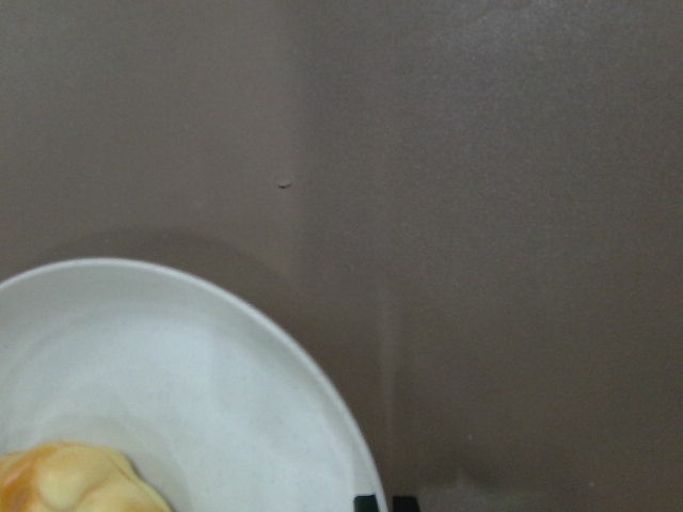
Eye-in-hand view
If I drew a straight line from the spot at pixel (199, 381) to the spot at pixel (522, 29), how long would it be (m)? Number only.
0.158

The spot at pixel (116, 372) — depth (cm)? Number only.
18.1

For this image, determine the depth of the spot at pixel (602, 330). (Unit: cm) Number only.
14.7

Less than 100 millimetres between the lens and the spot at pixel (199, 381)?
no

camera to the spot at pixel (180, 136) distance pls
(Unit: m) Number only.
0.183

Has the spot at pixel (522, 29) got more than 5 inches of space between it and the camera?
yes

